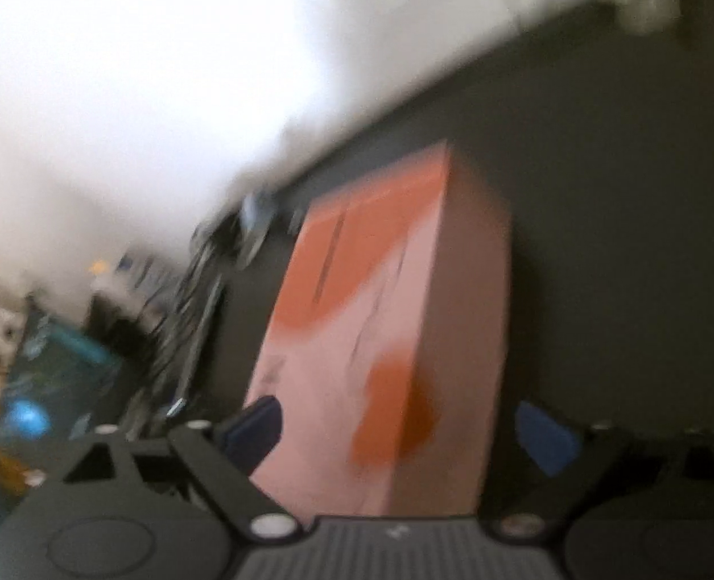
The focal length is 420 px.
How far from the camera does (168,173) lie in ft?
1.833

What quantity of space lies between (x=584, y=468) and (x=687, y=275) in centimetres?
12.3

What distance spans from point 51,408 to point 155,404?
387mm

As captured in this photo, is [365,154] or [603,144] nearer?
[603,144]

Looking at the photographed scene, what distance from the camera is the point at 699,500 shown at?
46mm

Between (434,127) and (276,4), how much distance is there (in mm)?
219

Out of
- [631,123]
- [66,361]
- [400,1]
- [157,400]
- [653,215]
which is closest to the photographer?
[653,215]

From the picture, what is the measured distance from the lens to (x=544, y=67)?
0.264 meters

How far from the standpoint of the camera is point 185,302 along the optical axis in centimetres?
56.9

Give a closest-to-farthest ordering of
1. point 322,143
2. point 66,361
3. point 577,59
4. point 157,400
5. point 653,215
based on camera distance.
1. point 653,215
2. point 577,59
3. point 157,400
4. point 322,143
5. point 66,361

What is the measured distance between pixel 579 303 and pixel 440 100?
0.831 ft

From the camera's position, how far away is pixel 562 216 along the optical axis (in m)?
0.196

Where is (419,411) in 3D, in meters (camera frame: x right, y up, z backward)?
(0.022, -0.043, -0.144)

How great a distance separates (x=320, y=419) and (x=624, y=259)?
150mm

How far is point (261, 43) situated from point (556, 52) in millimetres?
301

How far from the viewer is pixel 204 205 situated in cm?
60.7

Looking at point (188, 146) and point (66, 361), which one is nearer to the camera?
point (188, 146)

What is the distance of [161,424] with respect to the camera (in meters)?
0.436

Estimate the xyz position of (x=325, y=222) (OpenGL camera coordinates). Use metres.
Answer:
(-0.018, 0.038, -0.231)

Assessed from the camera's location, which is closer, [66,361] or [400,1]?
[400,1]

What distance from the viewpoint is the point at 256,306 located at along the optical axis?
394mm

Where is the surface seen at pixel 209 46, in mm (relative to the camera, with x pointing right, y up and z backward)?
(-173, 274, -399)

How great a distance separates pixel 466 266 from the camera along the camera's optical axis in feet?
0.590
